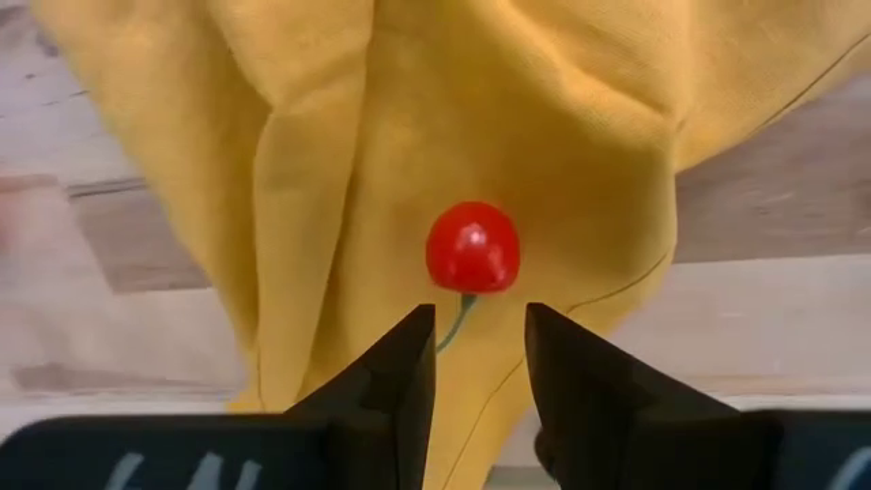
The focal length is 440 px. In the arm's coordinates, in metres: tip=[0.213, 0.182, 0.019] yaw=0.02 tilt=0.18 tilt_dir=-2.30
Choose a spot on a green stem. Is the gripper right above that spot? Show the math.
Green stem: at (466, 306)
Where the gripper would land: (488, 300)
Offset right in the image ≈ -0.006 m
Offset up in the image ≈ -0.012 m
Image right, in the arm's axes = (cos(yaw), sin(yaw)) = (cos(0.02), sin(0.02)) = (1.000, 0.020)
Image up, in the arm's axes = (-sin(yaw), cos(yaw)) = (-0.020, 1.000)
Move = offset right × image right + offset up × image up = -0.006 × (1.000, 0.020) + (-0.012) × (-0.020, 1.000) = (-0.006, -0.012) m
Goal = tip + move = (0.213, 0.182) + (-0.006, -0.012) = (0.207, 0.170) m
Distance to move = √((-0.006)² + (-0.012)²) = 0.013 m
Lined up (within 0.02 m)? 0.013 < 0.02, so yes
